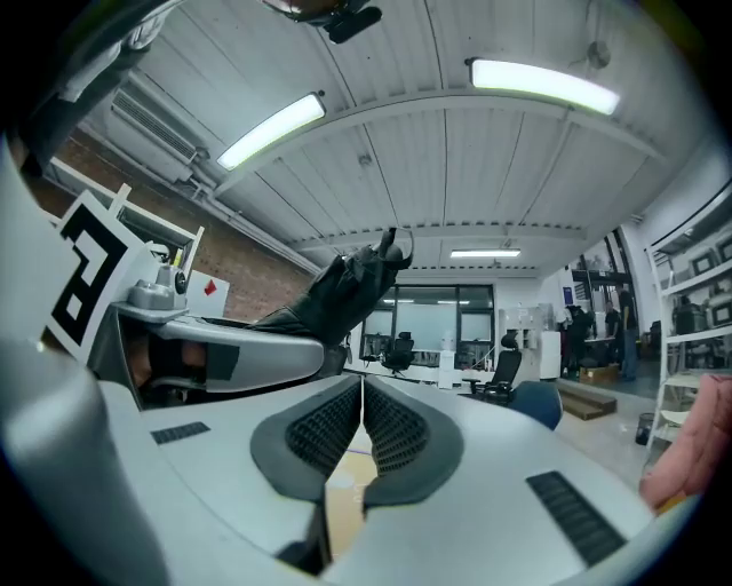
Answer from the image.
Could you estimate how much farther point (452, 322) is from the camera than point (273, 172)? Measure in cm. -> 224 cm
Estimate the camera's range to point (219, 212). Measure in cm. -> 203 cm
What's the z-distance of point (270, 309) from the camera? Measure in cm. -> 334 cm
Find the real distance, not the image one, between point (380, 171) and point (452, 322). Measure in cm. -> 379 cm
